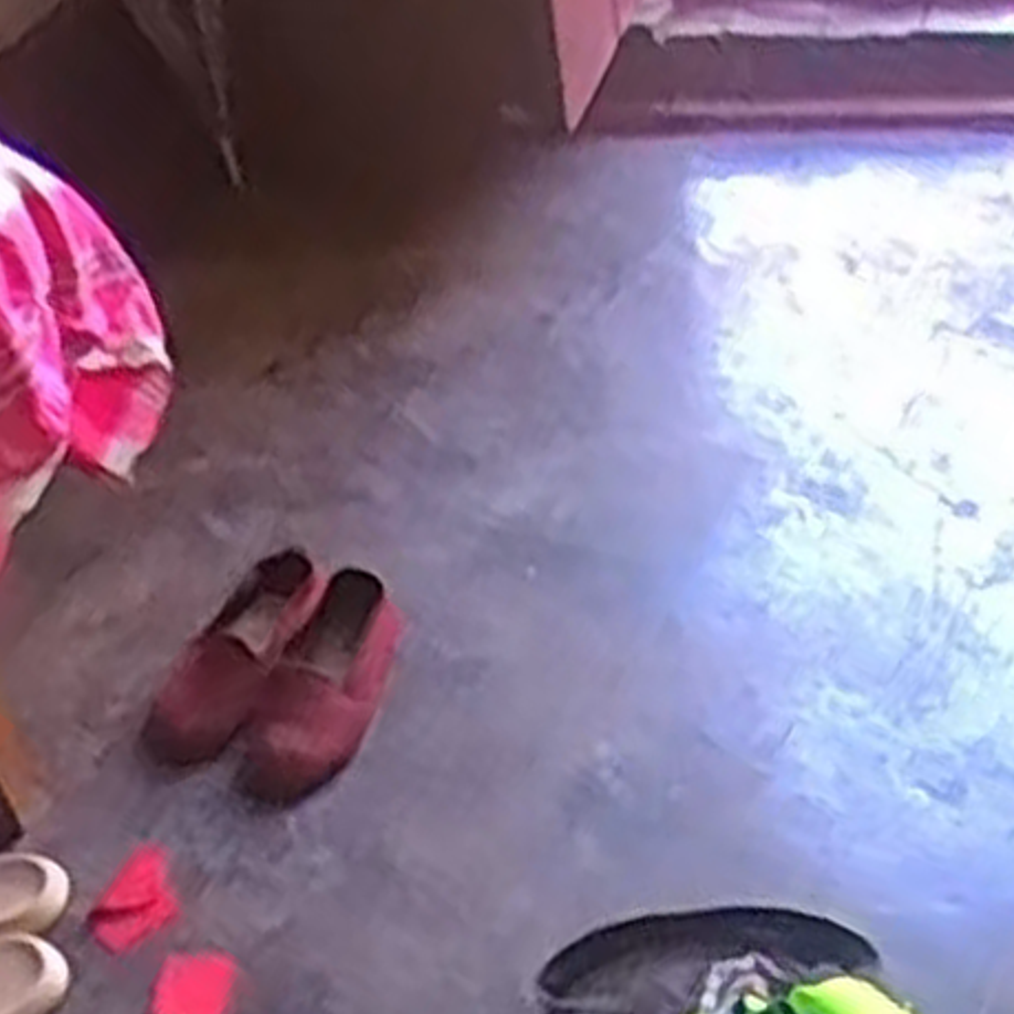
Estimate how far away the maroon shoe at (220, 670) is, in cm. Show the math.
Edges: (296, 547), (165, 765)
True span across the view ≈ 21.1 cm
Span in pixels = √((296 - 165)² + (765 - 547)²) = 254 px
Focal length ≈ 1760 px
Distance from the camera = focal length · true span / span in pixels = 1760 · 21.1 / 254 = 146.2 cm
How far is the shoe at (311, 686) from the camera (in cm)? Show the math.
Edges: (379, 578), (265, 806)
True span across the view ≈ 20.3 cm
Span in pixels = √((379 - 265)² + (806 - 578)²) = 255 px
Distance from the camera = focal length · true span / span in pixels = 1760 · 20.3 / 255 = 140.1 cm
